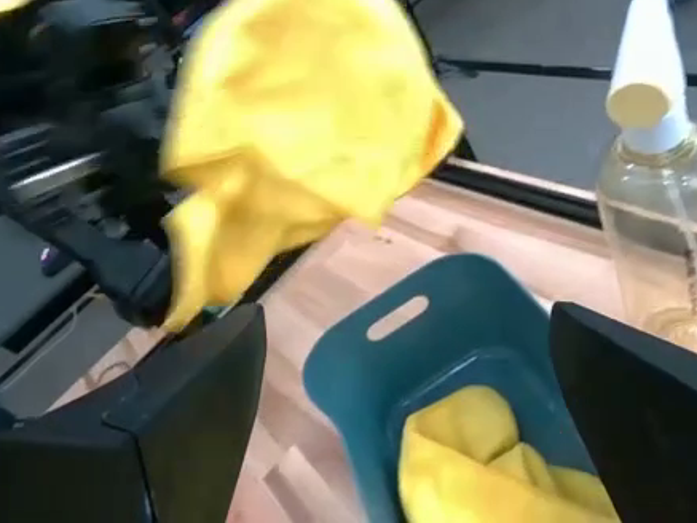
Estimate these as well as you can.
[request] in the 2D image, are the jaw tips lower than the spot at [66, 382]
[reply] no
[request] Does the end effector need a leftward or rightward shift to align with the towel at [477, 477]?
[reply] right
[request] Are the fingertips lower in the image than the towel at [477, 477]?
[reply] no
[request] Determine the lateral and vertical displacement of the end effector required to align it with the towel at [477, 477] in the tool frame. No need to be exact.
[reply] right: 7 centimetres; down: 24 centimetres
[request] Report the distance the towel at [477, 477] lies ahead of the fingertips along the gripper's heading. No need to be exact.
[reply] 19 centimetres
